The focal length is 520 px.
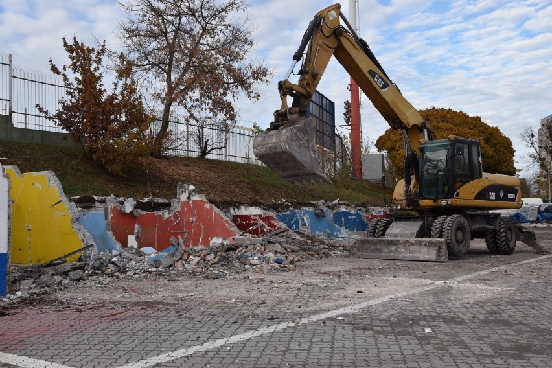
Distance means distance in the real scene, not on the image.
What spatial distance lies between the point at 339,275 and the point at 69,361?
22.6ft

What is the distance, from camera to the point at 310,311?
276 inches

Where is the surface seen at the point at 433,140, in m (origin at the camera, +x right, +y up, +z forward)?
(4.89, 1.36, 16.19)

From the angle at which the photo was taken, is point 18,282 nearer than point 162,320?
No

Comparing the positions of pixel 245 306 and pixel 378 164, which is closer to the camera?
pixel 245 306

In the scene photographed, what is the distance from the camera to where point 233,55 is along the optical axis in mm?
20109

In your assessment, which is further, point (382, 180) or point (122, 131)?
point (382, 180)

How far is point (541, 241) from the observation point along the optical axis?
22266 mm

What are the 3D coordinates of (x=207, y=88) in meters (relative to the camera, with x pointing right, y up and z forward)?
(-2.54, 3.55, 19.33)

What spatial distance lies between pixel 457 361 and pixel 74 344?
3.81m

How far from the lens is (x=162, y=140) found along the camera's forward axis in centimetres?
1700

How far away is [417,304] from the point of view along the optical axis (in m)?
7.57

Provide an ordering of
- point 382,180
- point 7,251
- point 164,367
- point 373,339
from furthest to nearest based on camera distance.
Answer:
point 382,180, point 7,251, point 373,339, point 164,367

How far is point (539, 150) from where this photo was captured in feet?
164

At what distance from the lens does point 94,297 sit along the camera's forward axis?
848 cm

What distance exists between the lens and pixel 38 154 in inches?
580

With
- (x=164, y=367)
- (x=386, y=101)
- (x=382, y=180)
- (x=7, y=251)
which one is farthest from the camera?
(x=382, y=180)

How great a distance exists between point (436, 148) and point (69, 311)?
11.1 meters

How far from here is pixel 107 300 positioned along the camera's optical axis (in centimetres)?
809

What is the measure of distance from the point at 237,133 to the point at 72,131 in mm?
9896

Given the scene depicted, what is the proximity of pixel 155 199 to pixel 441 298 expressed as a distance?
8.68 metres

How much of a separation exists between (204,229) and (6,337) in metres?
8.89

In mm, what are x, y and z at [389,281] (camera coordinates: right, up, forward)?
(2175, -1876, 10000)
